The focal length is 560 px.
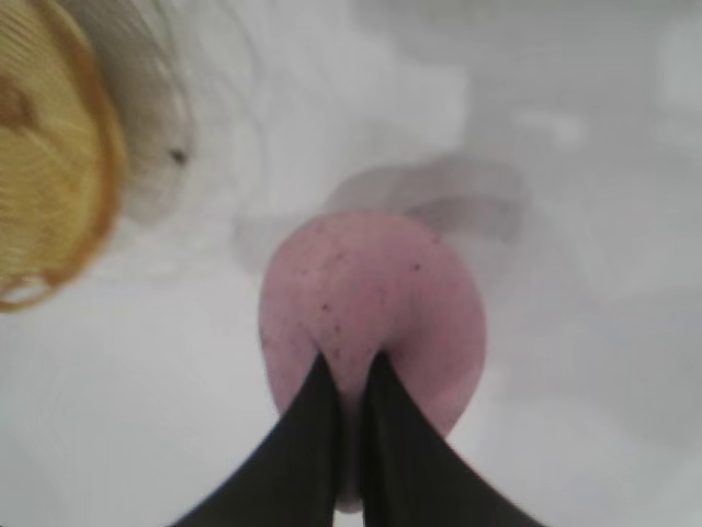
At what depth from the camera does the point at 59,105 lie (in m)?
0.180

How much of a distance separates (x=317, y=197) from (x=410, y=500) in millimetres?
131

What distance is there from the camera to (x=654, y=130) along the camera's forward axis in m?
0.154

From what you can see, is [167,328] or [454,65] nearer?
[454,65]

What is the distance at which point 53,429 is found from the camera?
27.1 centimetres

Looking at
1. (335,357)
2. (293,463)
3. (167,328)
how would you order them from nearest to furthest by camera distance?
(293,463) < (335,357) < (167,328)

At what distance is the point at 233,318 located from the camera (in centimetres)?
21.8

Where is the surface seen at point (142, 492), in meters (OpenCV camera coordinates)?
(-0.099, 0.114, 0.267)

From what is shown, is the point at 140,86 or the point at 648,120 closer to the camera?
the point at 648,120

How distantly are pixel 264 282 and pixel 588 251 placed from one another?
11.0 cm

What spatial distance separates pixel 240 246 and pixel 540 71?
0.116 m

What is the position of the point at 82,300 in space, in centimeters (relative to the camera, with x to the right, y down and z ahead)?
(-11.4, 2.0, 23.8)

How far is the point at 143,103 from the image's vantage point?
19.8 centimetres

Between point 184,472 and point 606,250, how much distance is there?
0.200 meters

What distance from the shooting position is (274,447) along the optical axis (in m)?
0.084

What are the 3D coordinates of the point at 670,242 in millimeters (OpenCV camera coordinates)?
(91, -3, 162)

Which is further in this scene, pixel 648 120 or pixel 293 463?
pixel 648 120

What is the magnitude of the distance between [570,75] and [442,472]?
0.121m

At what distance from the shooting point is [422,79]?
167mm

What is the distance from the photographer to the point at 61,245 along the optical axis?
0.195 m

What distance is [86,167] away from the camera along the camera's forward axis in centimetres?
18.4

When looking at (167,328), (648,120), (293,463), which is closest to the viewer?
(293,463)

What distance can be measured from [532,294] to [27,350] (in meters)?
0.222
